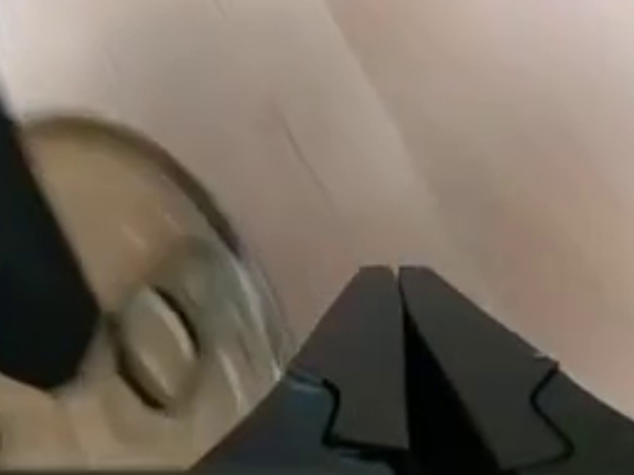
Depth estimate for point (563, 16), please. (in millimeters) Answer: Somewhere near 136 millimeters.
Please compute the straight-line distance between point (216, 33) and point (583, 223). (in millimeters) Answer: Approximately 76 millimeters.
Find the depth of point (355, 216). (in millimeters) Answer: That's 150 millimeters.
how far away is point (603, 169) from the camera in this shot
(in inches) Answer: About 5.4 inches.
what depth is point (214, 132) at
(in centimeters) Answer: 15.6 centimeters or so.
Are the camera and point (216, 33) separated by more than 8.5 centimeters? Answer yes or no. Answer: Yes.
